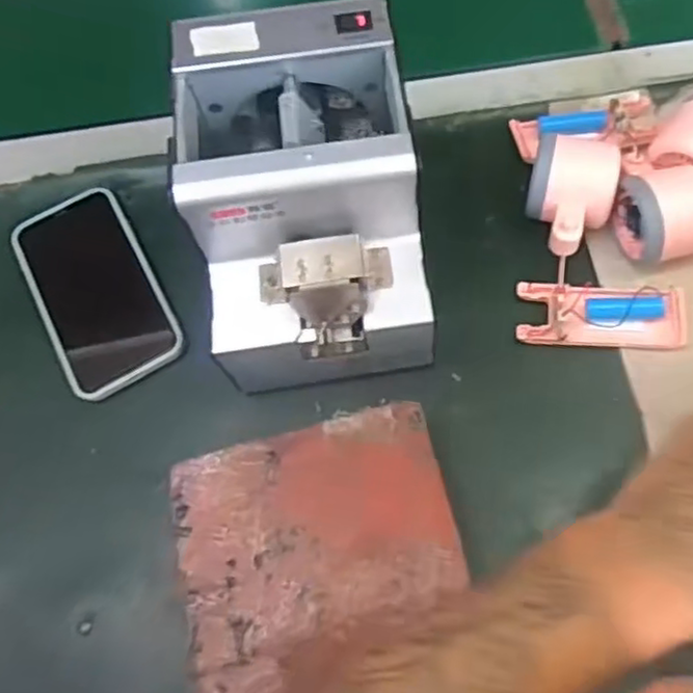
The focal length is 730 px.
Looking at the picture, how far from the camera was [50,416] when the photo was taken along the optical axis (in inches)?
18.54

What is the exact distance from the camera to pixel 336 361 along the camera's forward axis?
0.44m

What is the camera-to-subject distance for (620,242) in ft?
1.55

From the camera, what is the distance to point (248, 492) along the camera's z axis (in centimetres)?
41.0

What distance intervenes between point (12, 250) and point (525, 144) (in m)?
0.36

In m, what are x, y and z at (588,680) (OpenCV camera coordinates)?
(0.094, 0.128, 0.288)

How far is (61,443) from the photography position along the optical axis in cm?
46.9

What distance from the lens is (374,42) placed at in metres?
0.39

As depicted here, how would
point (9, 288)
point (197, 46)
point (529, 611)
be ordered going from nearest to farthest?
point (529, 611) → point (197, 46) → point (9, 288)

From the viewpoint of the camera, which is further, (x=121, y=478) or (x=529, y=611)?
(x=121, y=478)

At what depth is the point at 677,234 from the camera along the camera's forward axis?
44.3cm

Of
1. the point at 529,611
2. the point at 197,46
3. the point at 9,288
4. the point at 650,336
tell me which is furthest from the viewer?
the point at 9,288

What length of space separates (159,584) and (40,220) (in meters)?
0.26

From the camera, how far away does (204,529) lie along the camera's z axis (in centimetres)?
40.8

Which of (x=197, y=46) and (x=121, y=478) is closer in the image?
(x=197, y=46)

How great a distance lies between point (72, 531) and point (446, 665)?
0.26 meters

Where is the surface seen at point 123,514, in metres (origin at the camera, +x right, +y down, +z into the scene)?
(-0.131, 0.098, 0.460)

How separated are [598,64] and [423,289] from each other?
0.28 metres

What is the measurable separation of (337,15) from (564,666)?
339 millimetres

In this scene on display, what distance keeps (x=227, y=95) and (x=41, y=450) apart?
9.50 inches

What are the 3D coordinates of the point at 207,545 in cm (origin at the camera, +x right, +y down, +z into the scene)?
(-7.2, 10.3, 40.5)

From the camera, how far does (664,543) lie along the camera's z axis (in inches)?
11.95

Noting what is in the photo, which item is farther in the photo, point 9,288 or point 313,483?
point 9,288
